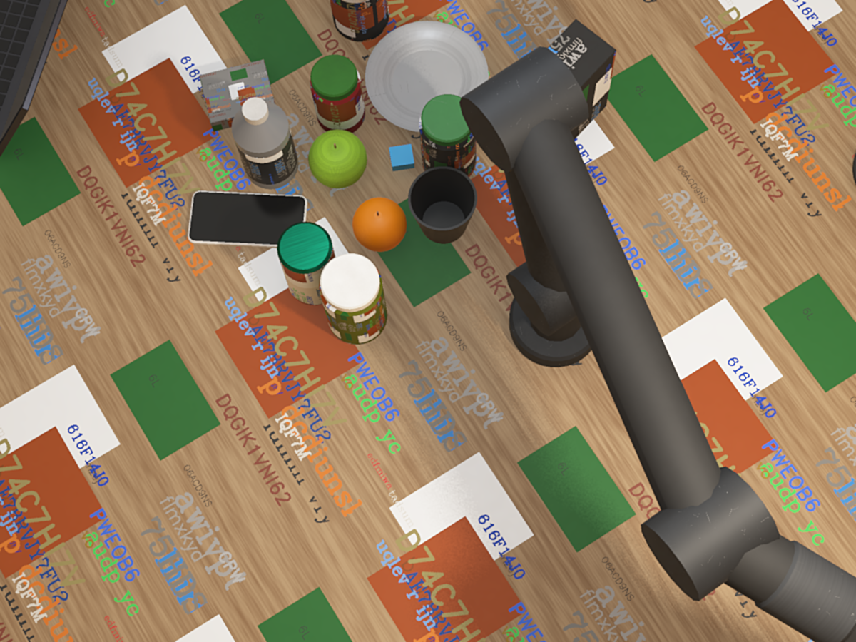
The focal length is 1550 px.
Does the can at x=304, y=259 lie beyond 400 centimetres of the camera? (yes/no)
=> no
Where along the depth axis is the block at x=401, y=158, counting from the camera? Answer in cm.
=> Maybe 197 centimetres.
What is the direct line distance between the point at x=626, y=442 and the block at x=401, y=158? Answer in cm.
=> The distance is about 46 centimetres.
How far away does the point at x=729, y=504 sit from the point where this was shot? Answer in cm.
=> It's about 139 centimetres away.
distance camera the point at x=98, y=140
Answer in cm.
=> That's 201 centimetres.
